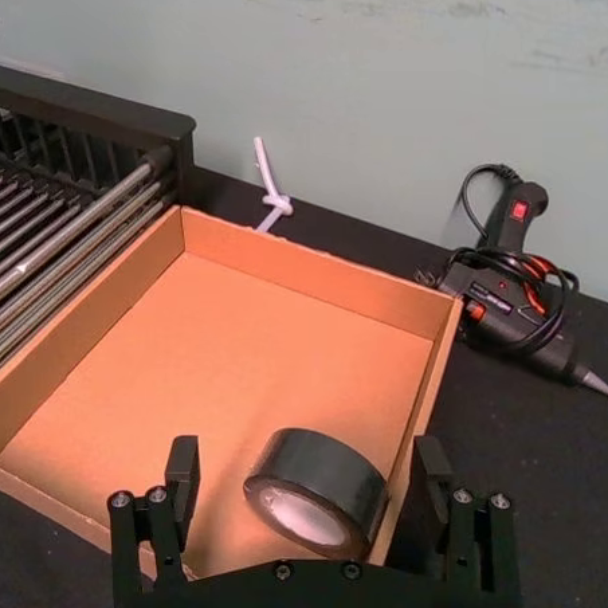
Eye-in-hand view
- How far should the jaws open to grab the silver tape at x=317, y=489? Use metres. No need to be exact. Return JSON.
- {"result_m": 0.05}
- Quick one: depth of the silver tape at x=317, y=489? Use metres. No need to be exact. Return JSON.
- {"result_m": 0.20}
